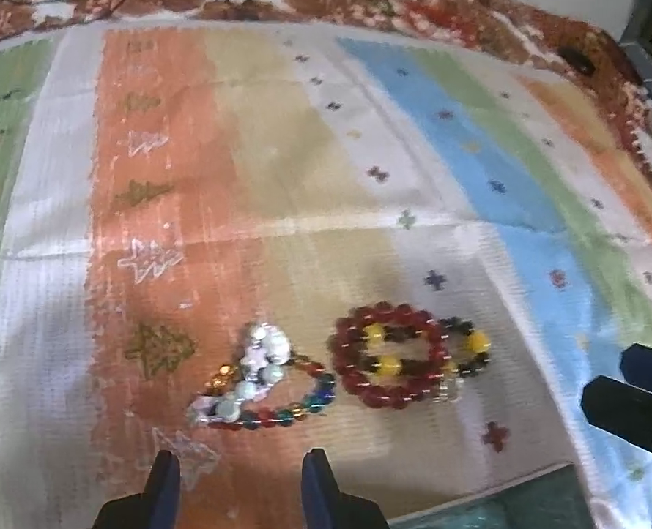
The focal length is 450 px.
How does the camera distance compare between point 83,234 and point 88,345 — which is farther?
point 83,234

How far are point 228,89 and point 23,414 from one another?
36.0cm

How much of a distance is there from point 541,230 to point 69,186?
1.355 ft

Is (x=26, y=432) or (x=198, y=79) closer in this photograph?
(x=26, y=432)

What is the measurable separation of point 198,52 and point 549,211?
42.4 cm

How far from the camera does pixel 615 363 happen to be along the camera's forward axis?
329mm

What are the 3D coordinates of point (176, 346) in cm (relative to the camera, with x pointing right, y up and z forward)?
(-8.4, -4.5, 24.1)

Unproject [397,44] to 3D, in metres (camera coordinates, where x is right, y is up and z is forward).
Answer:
(0.124, 0.347, 0.646)

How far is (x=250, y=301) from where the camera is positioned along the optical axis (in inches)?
10.78

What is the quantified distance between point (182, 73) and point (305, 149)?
177 millimetres

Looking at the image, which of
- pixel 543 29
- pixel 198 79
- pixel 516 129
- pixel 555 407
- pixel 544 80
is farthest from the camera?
pixel 543 29

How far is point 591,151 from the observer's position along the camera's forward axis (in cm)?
61.4

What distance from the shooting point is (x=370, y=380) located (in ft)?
0.84

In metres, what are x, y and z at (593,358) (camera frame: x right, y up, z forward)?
(0.226, -0.064, 0.323)

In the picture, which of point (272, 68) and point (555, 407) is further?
point (272, 68)

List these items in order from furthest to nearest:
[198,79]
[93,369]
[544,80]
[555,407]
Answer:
[544,80] → [198,79] → [555,407] → [93,369]

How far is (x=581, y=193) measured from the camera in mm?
498

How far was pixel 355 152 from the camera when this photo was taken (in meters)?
0.40

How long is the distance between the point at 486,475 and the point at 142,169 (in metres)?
0.32

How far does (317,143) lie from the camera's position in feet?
1.29

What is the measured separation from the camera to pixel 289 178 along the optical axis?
1.160ft

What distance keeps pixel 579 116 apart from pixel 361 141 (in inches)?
21.14

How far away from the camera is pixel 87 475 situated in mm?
176
